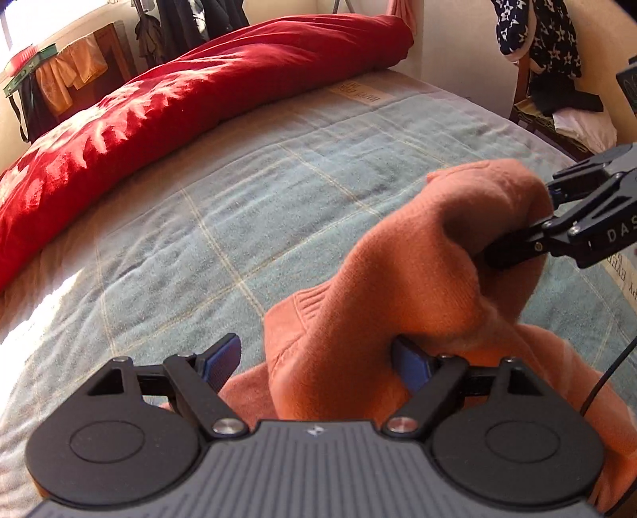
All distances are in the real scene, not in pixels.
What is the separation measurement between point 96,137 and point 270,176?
13.62 inches

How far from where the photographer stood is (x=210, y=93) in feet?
1.398

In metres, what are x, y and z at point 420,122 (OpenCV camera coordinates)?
(0.180, -0.249, 0.440)

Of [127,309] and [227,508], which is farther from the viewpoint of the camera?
[127,309]

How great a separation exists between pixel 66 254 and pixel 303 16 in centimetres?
75.0

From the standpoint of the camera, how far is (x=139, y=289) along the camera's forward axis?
29.2 cm

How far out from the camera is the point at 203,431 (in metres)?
0.059

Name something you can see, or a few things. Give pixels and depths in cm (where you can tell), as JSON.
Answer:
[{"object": "wooden chair", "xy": [523, 81], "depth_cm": 71.2}, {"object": "pale blue blanket", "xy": [247, 207], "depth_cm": 34.4}, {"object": "red duvet", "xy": [191, 100], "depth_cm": 41.3}, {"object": "orange sweater", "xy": [418, 279]}]

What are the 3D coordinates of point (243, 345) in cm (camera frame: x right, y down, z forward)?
(-6.1, 6.5, 24.2)

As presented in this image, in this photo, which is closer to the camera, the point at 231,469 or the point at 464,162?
the point at 231,469

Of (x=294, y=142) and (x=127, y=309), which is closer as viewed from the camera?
(x=127, y=309)

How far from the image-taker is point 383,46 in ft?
1.847

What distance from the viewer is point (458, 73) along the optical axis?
123.6 cm

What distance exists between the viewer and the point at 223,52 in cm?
52.9

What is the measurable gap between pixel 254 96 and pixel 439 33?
1.433 m

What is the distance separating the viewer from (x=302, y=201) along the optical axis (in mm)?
337

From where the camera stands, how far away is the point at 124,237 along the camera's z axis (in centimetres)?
34.8

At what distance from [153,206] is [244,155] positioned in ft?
0.505
